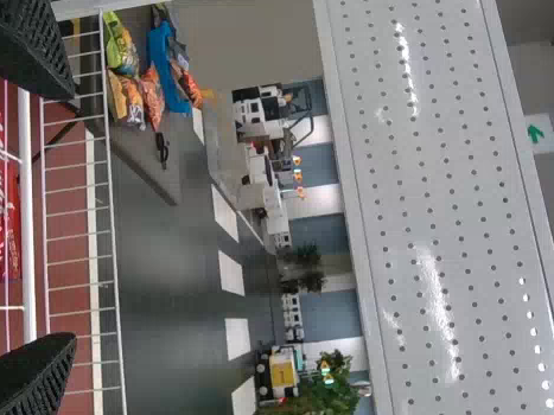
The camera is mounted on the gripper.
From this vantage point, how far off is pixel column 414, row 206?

46 centimetres

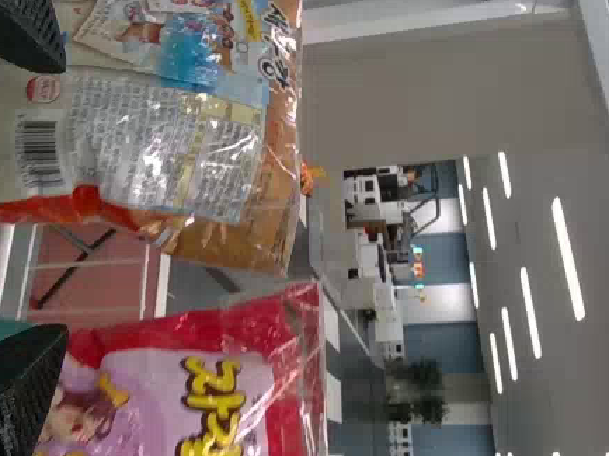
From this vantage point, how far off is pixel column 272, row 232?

26 centimetres

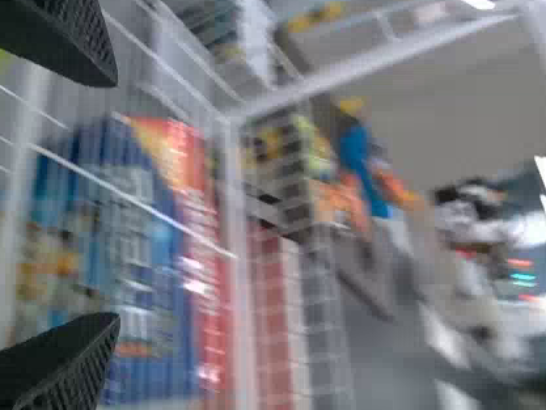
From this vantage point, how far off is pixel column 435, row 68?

188 centimetres

